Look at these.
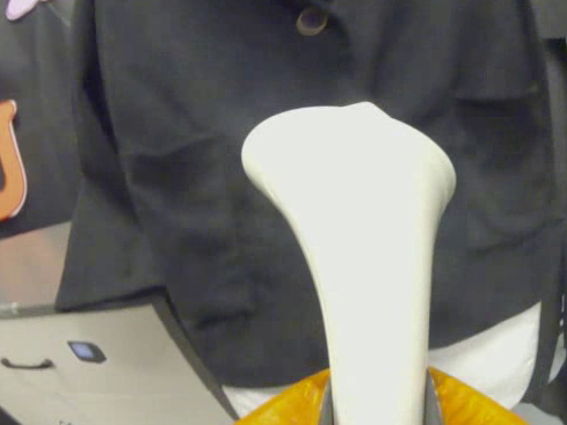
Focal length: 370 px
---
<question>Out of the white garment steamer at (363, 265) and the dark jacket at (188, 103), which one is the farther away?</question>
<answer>dark jacket</answer>
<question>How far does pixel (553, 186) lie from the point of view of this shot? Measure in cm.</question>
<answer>29</answer>
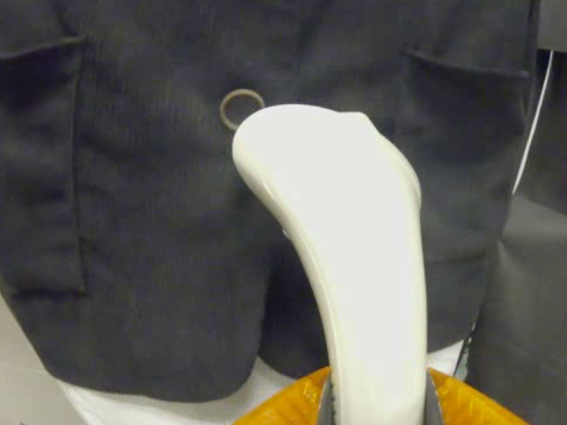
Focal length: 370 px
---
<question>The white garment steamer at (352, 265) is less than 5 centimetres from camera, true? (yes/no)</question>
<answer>no</answer>
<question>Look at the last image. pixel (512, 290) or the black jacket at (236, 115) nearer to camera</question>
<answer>black jacket at (236, 115)</answer>
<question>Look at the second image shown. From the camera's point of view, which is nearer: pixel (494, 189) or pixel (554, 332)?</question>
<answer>pixel (494, 189)</answer>
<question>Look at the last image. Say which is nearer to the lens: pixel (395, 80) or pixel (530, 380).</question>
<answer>pixel (395, 80)</answer>
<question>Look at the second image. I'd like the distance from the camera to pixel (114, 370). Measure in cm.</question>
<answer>20</answer>
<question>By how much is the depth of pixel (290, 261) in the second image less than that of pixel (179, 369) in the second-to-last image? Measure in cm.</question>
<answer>12</answer>
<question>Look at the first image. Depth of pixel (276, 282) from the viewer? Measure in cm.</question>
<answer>28</answer>
